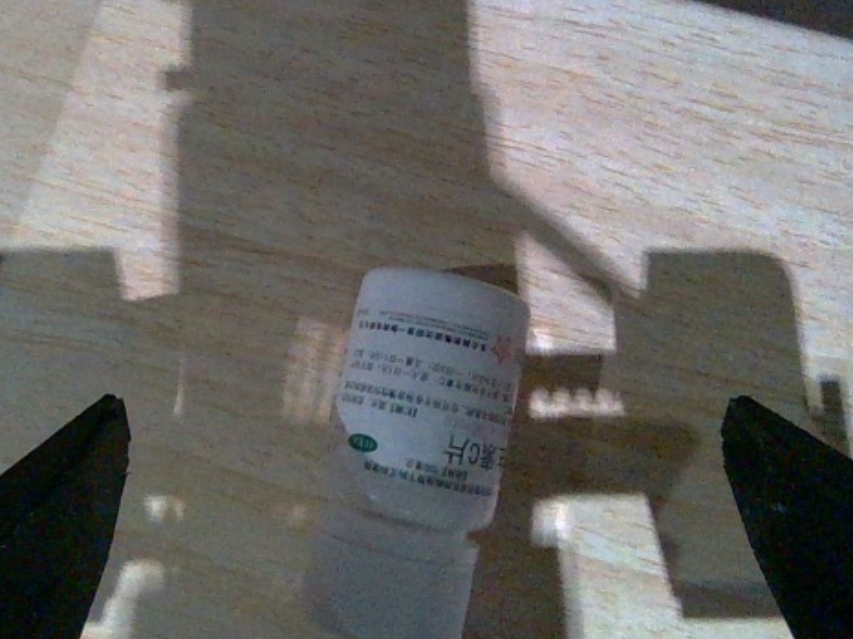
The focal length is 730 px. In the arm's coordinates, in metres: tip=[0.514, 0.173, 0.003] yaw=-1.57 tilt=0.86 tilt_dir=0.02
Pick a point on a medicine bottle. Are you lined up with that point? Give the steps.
Medicine bottle: pixel (425, 438)
Going straight down, the gripper lands at: (413, 433)
Gap right in the image ≈ 0.002 m
Gap up in the image ≈ -0.001 m
Image right, in the arm's axes = (cos(yaw), sin(yaw)) = (cos(-1.57), sin(-1.57)) = (0.001, -1.000)
Image up, in the arm's axes = (-sin(yaw), cos(yaw)) = (1.000, 0.001)
Move = gap right * image right + gap up * image up = 0.002 * (0.001, -1.000) + (-0.001) * (1.000, 0.001) = (-0.001, -0.002) m
Target = tip + move = (0.514, 0.173) + (-0.001, -0.002) = (0.513, 0.171) m
Length of the move = sqrt((-0.001)^2 + (-0.002)^2) = 0.002 m
Lined up (within 0.02 m)? 0.002 < 0.02, so yes
